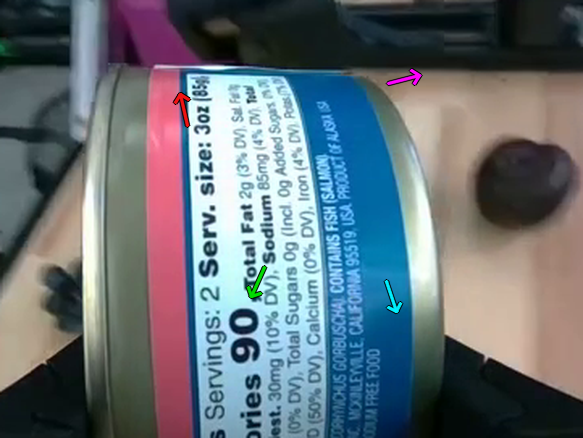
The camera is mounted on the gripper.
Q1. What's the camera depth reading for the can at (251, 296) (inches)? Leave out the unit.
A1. 2.4

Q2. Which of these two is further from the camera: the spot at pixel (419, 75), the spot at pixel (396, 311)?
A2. spot at pixel (419, 75)

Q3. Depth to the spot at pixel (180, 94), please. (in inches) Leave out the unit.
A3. 2.8

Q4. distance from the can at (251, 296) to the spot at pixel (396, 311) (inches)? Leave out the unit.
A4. 0.7

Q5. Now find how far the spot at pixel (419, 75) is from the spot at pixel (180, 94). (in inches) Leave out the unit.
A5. 16.9

